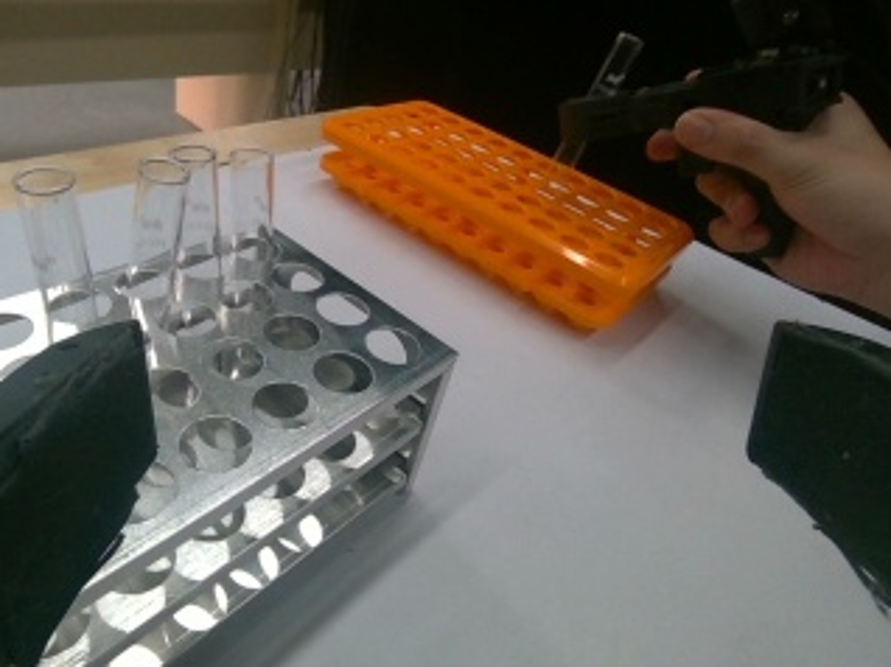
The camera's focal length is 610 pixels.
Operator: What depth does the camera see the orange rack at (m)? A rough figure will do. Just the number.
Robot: 0.36
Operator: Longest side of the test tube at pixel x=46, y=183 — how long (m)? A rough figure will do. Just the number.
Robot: 0.05
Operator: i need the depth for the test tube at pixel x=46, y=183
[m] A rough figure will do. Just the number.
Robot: 0.16
